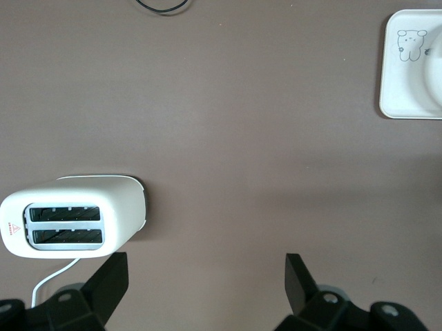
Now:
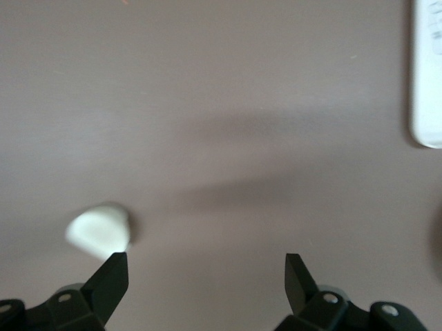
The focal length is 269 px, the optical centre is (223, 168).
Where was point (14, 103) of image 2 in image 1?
[161, 72]
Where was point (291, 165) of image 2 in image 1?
[299, 118]
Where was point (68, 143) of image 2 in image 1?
[183, 94]
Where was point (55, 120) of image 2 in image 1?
[178, 81]
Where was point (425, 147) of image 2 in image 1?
[388, 118]
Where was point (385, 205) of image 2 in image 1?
[357, 151]
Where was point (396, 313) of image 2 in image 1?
on the gripper
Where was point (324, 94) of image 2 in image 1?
[323, 80]
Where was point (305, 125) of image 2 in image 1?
[310, 97]
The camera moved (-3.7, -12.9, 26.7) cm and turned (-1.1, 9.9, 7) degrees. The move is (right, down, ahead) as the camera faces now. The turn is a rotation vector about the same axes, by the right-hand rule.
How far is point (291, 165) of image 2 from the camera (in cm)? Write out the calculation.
Match in image 1: (299, 118)
Lens distortion: small
Without the rotation = (299, 118) rotated by (1.1, -9.9, -7) degrees = (244, 108)
Shift in y = 108 - 165 = -57 px
Pixels from centre = 108 - 168 = -60 px
Depth = (focal length * move down - pixels from centre * move ahead) / shift = (269 * (-12.9) - (-60) * 26.7) / (-57) = (-3470.1 - (-1602)) / (-57) = -1868.1 / (-57) = 32.8 cm
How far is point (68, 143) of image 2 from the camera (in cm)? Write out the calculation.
Match in image 1: (183, 94)
Lens distortion: small
Without the rotation = (183, 94) rotated by (1.1, -9.9, -7) degrees = (124, 94)
Shift in x = 124 - 68 = 56 px
Pixels from centre = 124 - 223 = -99 px
Depth = (focal length * move right - pixels from centre * move ahead) / shift = (269 * (-3.7) - (-99) * 26.7) / 56 = (-995.3 - (-2643.3)) / 56 = 1648 / 56 = 29.4 cm
